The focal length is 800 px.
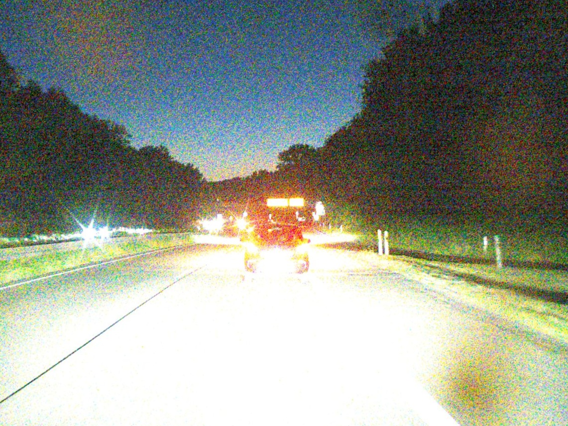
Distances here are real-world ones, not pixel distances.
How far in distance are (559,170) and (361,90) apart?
115 feet

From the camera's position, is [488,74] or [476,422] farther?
[488,74]

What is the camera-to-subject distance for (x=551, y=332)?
11.9 metres

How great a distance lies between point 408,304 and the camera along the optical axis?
1577 cm

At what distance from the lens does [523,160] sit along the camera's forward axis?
142 feet

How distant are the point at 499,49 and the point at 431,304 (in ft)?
102

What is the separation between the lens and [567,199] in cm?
4060

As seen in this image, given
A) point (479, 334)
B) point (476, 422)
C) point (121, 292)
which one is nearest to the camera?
point (476, 422)

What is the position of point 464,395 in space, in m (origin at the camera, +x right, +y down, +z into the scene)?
(1.65, 1.60, 7.39)

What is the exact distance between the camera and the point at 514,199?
43.7 metres

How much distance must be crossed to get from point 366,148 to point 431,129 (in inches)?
987

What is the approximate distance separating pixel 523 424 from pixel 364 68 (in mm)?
71815

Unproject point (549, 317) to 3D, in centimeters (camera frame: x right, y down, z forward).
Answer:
(414, 155, 1265)

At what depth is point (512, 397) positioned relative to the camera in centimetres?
731

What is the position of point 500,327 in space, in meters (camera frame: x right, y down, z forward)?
(3.32, 1.67, 12.40)

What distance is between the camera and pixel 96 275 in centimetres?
2310

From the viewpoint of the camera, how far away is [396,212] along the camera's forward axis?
2498 inches

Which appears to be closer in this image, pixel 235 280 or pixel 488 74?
pixel 235 280

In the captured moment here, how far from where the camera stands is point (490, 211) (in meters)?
46.6

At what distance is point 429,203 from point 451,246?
1095 cm

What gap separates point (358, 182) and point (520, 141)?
1053 inches

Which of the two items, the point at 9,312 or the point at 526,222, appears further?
the point at 526,222

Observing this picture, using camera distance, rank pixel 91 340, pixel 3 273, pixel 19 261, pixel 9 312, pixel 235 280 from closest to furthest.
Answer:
pixel 91 340
pixel 9 312
pixel 3 273
pixel 235 280
pixel 19 261
